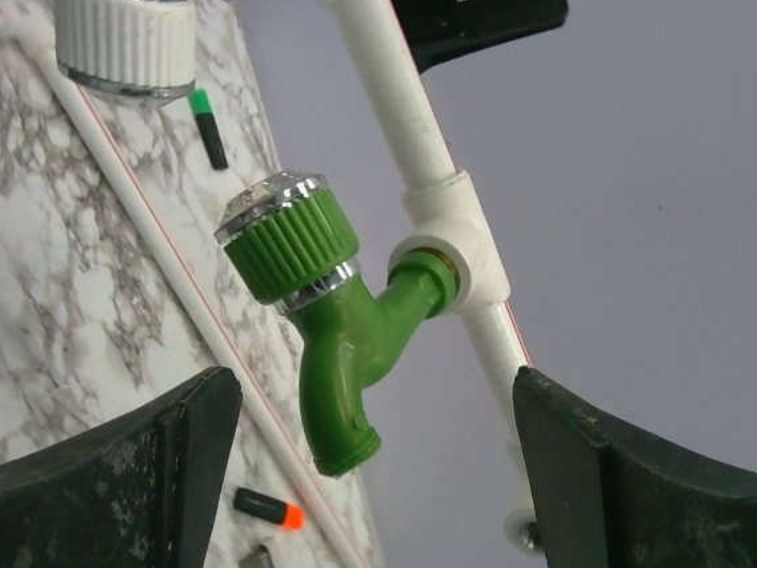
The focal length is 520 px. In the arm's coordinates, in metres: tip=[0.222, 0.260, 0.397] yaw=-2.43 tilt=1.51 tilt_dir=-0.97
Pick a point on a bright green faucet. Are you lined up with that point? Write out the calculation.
Bright green faucet: pixel (287, 236)
Spot straight below the gripper: (350, 382)
Offset right in the image ≈ -0.034 m
Offset up in the image ≈ 0.032 m
Image right, in the arm's axes = (cos(yaw), sin(yaw)) = (cos(-2.43), sin(-2.43)) = (-0.757, -0.653)
Image up, in the arm's axes = (-sin(yaw), cos(yaw)) = (0.653, -0.757)
Move = offset right · image right + offset up · image up = -0.034 · (-0.757, -0.653) + 0.032 · (0.653, -0.757) = (0.047, -0.002) m
Goal = tip + move = (0.222, 0.260) + (0.047, -0.002) = (0.269, 0.258) m
Distance to move = √(0.047² + (-0.002)²) = 0.047 m
Lined up (within 0.02 m)? 0.047 ≥ 0.02, so no
